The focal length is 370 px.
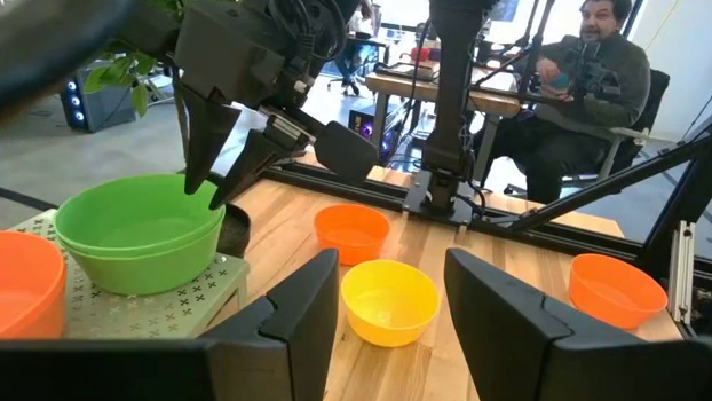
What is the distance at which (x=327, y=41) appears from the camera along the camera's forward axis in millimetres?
246

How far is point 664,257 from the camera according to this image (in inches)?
23.39

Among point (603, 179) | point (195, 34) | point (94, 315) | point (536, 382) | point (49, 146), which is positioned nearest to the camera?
point (536, 382)

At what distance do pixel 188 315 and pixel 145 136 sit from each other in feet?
11.491

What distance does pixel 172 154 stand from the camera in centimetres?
296.4

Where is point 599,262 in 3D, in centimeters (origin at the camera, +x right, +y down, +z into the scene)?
(37.3, 9.6, 55.8)

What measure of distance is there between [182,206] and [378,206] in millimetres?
440

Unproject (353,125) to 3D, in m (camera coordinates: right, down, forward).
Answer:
(-0.022, -0.572, 2.843)

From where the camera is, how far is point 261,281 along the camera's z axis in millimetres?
511

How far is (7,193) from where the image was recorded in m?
2.228

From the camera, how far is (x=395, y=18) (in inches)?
153.01

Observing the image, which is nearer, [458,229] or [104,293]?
[104,293]

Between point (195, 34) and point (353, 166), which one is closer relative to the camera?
point (195, 34)

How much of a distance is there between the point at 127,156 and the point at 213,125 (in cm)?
310.9

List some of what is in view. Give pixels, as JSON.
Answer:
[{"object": "person", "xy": [587, 72]}]

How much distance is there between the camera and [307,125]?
25.0 centimetres

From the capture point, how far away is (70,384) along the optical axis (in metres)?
0.036

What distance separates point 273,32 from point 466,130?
0.466 meters
